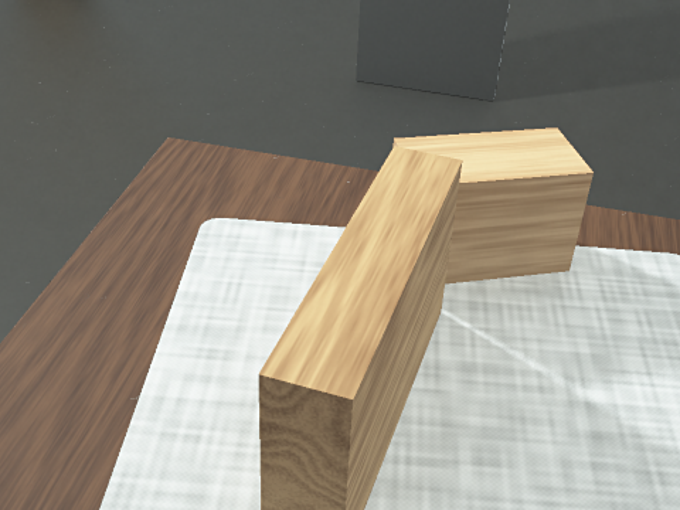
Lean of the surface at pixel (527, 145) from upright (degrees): 90
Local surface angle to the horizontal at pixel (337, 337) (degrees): 0
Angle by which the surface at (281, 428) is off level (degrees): 90
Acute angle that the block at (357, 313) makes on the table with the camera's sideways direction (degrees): 71
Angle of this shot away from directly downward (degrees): 53
